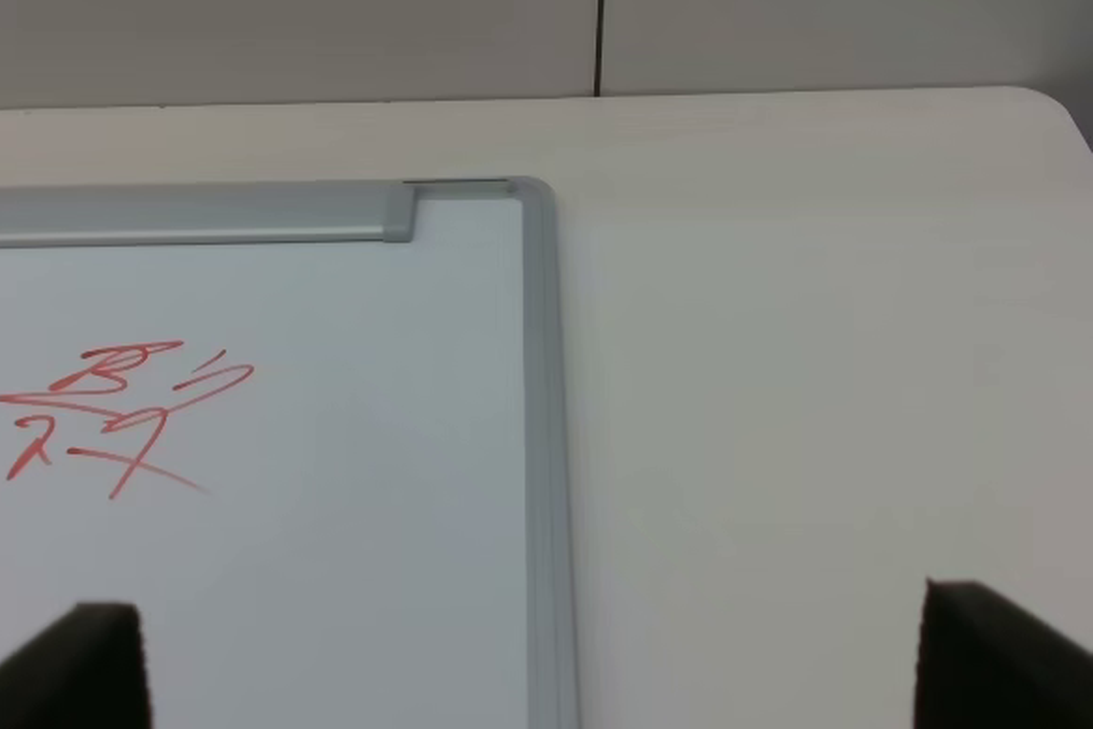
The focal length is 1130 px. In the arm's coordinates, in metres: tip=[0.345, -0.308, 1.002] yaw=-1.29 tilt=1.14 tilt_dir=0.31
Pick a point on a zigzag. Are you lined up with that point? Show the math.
Zigzag: pixel (113, 415)
Where the gripper would land if lowered straight down: below the picture
Error right in the picture ≈ -0.175 m
Error up in the picture ≈ 0.267 m
Picture right, in the arm's axes = (cos(yaw), sin(yaw)) = (cos(-1.29), sin(-1.29)) = (0.277, -0.961)
Picture up, in the arm's axes = (-sin(yaw), cos(yaw)) = (0.961, 0.277)
Move = error right × picture right + error up × picture up = -0.175 × (0.277, -0.961) + 0.267 × (0.961, 0.277) = (0.208, 0.242) m
New position = tip + move = (0.345, -0.308) + (0.208, 0.242) = (0.553, -0.066) m
Length of the move = √(0.208² + 0.242²) = 0.319 m
Lined up (within 0.02 m)? 0.319 ≥ 0.02, so no
